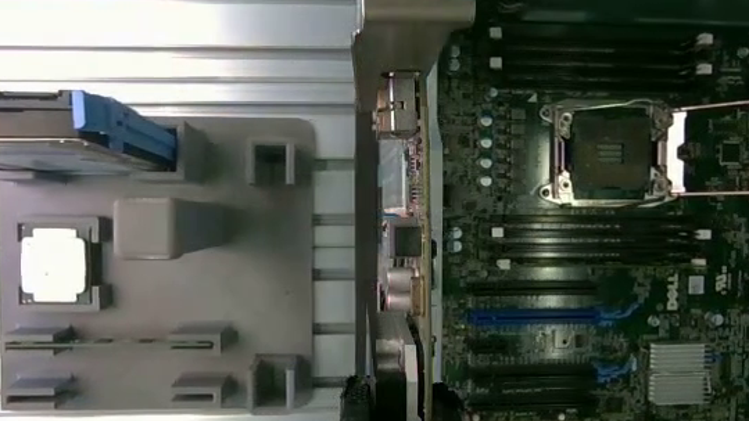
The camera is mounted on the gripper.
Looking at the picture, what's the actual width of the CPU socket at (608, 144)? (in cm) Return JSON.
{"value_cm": 8.1}
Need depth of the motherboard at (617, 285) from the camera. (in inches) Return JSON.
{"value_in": 15.4}
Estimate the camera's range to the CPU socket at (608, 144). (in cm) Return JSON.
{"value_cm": 38.6}
